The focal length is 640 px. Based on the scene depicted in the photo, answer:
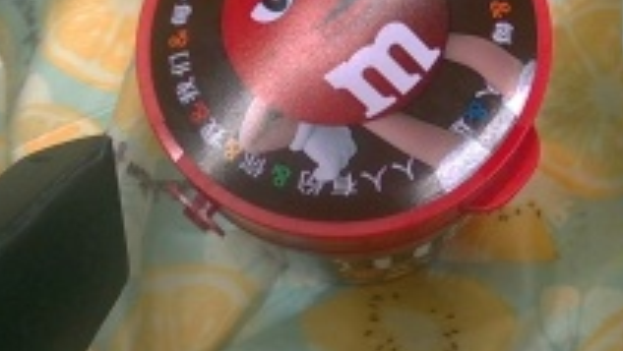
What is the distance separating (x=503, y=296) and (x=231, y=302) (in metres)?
0.06

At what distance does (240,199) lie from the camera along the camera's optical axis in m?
0.09

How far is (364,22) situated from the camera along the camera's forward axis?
0.10 meters

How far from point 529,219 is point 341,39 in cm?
8.2

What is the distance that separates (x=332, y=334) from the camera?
0.443ft

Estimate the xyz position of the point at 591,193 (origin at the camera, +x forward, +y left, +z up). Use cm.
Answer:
(15.5, -7.0, -0.4)

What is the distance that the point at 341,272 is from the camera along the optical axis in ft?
0.47

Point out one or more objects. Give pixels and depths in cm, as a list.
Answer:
- round red-lidded candy tin [341, 48]: 9.5 cm

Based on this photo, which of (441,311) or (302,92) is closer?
(302,92)

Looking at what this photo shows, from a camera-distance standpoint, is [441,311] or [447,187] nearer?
[447,187]

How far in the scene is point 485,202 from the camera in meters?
0.09

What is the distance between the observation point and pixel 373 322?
13.7 cm

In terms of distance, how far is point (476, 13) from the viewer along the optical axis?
95mm

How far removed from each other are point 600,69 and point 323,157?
0.315 feet

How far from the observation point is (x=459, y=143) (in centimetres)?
9.1

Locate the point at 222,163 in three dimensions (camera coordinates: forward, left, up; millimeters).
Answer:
(95, 13, 2)

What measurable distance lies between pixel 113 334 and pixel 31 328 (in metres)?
0.08
